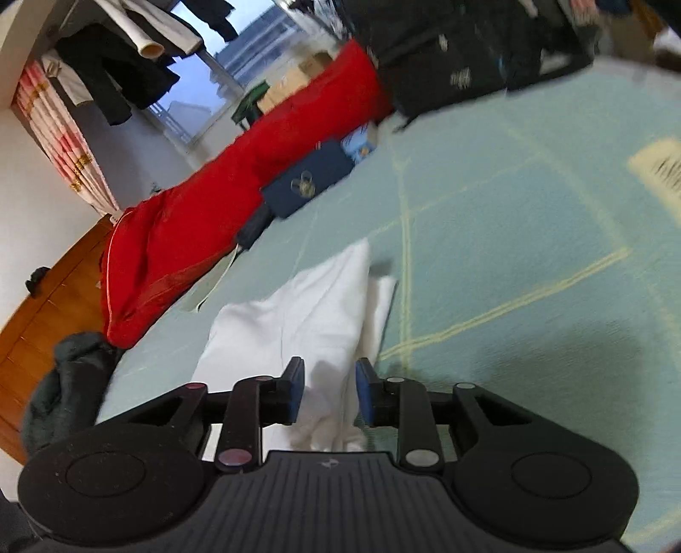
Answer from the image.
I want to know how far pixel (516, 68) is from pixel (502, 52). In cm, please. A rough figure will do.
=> 3 cm
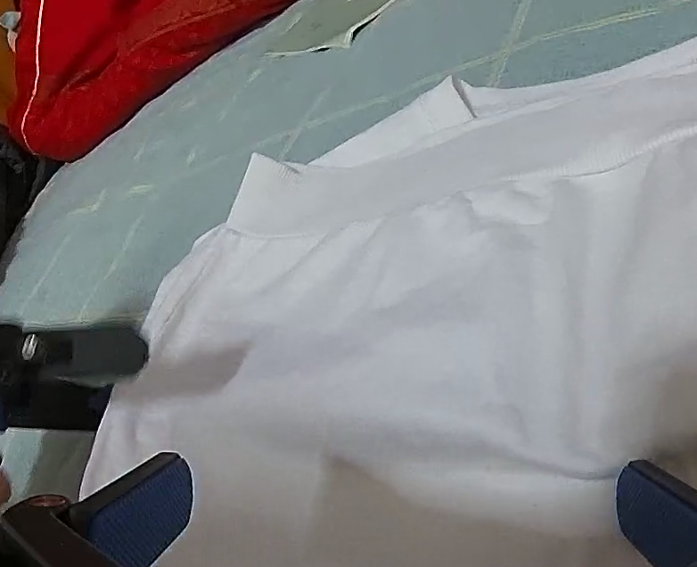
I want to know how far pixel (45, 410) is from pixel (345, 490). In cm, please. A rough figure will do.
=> 16 cm
